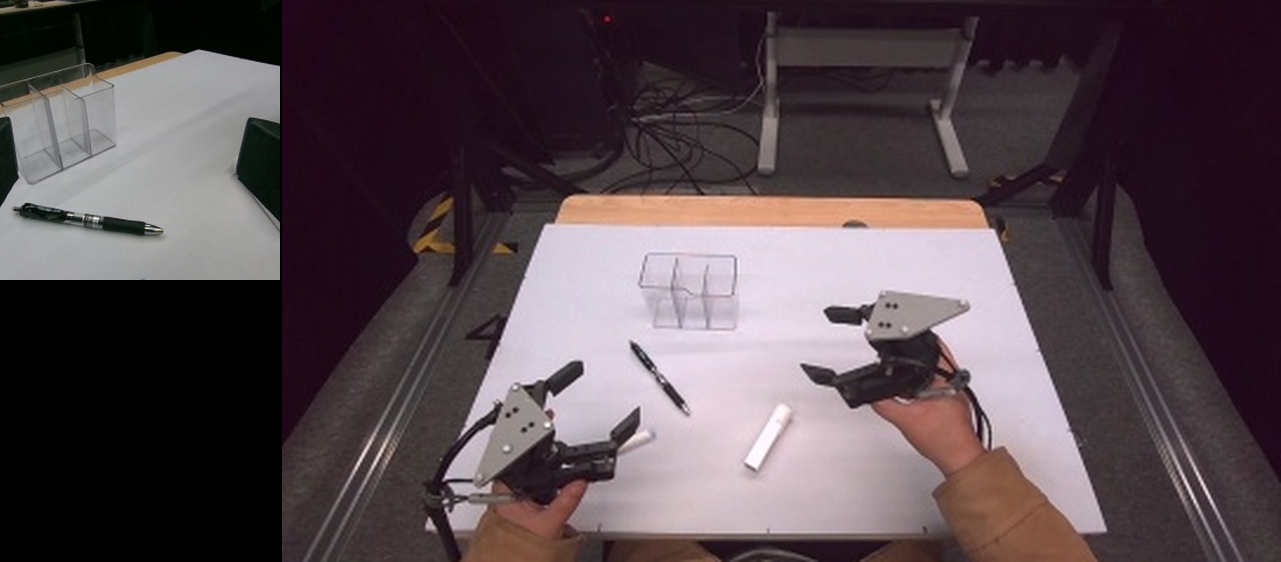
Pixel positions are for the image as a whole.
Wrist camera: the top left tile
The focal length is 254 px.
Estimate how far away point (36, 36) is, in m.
2.064
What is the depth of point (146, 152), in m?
0.334
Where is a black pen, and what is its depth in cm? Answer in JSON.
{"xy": [88, 221], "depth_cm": 23.8}
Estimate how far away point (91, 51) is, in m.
2.589
